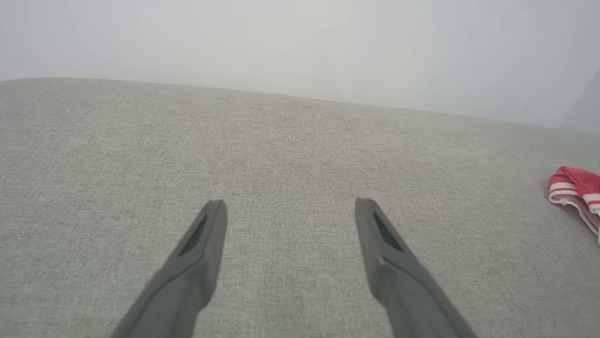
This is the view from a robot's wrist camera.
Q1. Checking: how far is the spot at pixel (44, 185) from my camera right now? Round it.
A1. Around 23 cm.

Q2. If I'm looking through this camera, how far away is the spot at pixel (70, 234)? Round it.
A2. Around 20 cm.

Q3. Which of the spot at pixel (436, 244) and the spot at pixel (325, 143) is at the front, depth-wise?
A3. The spot at pixel (436, 244).

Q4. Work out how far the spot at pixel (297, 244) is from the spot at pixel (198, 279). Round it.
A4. Around 14 cm.

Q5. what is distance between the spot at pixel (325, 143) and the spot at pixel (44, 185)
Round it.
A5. Around 23 cm.

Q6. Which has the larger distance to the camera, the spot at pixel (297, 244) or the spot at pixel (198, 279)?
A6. The spot at pixel (297, 244).

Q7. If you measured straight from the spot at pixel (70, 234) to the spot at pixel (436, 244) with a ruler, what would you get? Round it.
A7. Around 24 cm.

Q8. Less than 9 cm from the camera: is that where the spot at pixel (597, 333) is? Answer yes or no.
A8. No.

